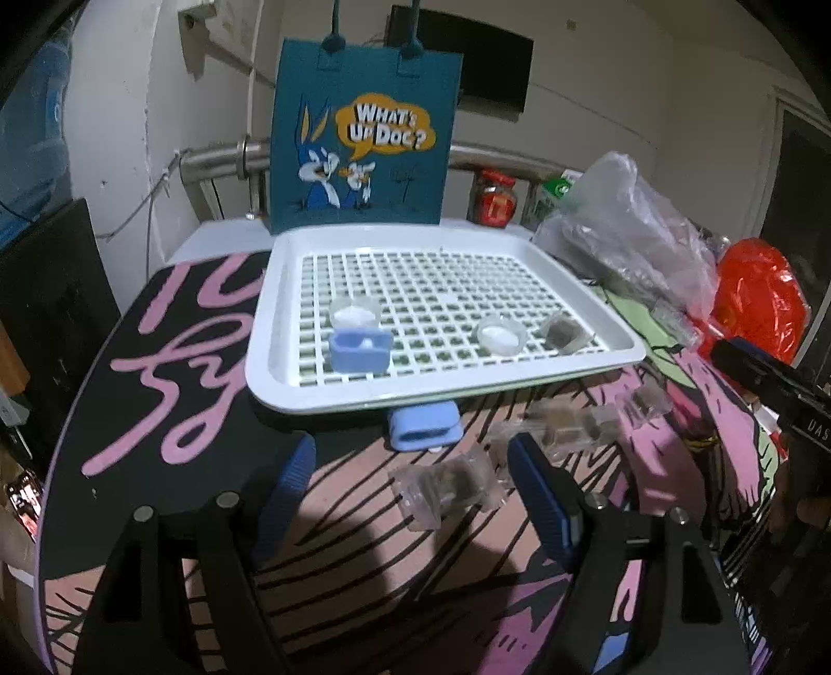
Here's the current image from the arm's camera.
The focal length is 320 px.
Q: Which direction in the image, down or up, should the blue clip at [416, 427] be moved toward the red-lidded jar?
A: Up
Q: Using the blue clip as the baseline, is the blue bag at [362, 127] closer to the camera or farther from it?
A: Farther
Q: quick one: does the red-lidded jar move right or left to get to the blue bag at [362, 127]?
A: Left
Q: Which way, up or down in the image, would the blue clip have to slide to end up at the white tray at [434, 280]?
A: Up
Q: To get to the blue clip, does the blue bag at [362, 127] need to travel up or down in the frame?
A: Down
Q: If the red-lidded jar stays put, does the white tray at [434, 280] need a nudge closer to the camera or farther from the camera to meet it?
A: Farther
